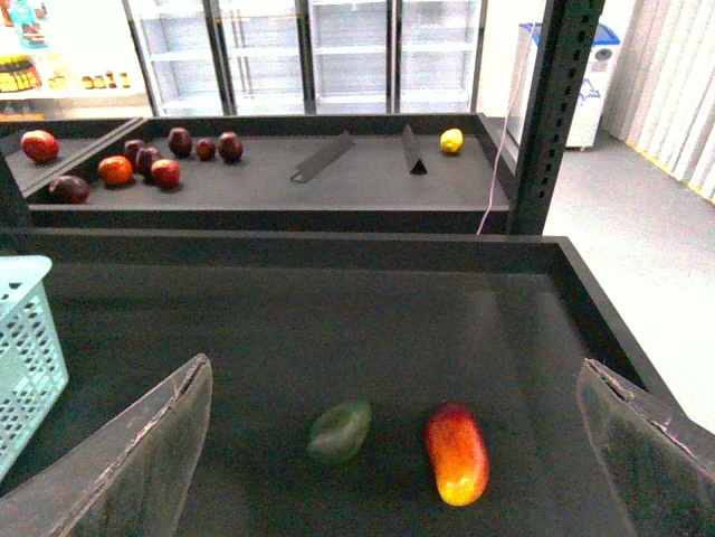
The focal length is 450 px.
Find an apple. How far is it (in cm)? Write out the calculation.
Pixel: (38, 144)
Edge pixels: (40, 130), (40, 162)
Size in pixels = 162 − 130 = 32 px
Actual size ≈ 10.1 cm
Depth = focal length × actual size ÷ size in pixels = 450 × 10.1 ÷ 32 = 142.0 cm
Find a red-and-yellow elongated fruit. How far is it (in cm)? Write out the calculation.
Pixel: (453, 435)
Edge pixels: (444, 403), (470, 503)
Size in pixels = √((470 − 444)² + (503 − 403)²) = 103 px
Actual size ≈ 11.2 cm
Depth = focal length × actual size ÷ size in pixels = 450 × 11.2 ÷ 103 = 48.9 cm
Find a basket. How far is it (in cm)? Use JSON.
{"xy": [34, 371], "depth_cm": 54.8}
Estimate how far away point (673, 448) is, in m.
0.073
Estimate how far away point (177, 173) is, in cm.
124.1
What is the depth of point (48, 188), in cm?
109.2
